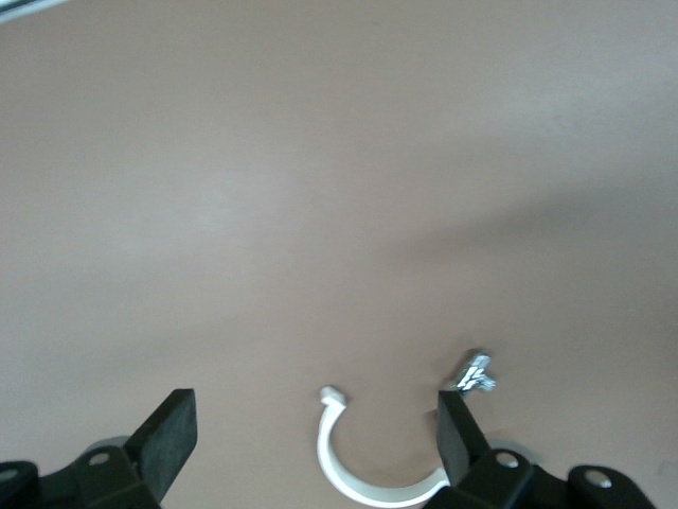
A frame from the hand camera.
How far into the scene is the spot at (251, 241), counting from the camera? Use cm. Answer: 46.6 cm
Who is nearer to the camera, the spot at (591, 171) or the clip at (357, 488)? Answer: the spot at (591, 171)
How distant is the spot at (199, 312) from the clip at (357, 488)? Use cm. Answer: 28.8 cm
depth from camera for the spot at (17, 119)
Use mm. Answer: 456 mm
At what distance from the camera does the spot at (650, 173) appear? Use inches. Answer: 16.8 in
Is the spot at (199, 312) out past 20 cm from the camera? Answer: yes
